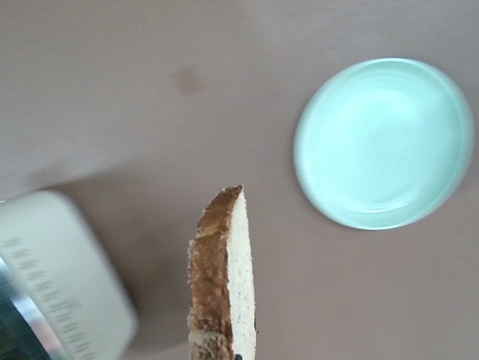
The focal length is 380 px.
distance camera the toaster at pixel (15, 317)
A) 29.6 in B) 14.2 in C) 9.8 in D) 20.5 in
B

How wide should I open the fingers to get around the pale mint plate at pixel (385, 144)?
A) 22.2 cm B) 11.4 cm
A

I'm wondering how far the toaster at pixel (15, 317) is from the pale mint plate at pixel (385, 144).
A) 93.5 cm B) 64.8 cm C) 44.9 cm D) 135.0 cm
C

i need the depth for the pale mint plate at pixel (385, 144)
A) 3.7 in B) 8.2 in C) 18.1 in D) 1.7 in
C

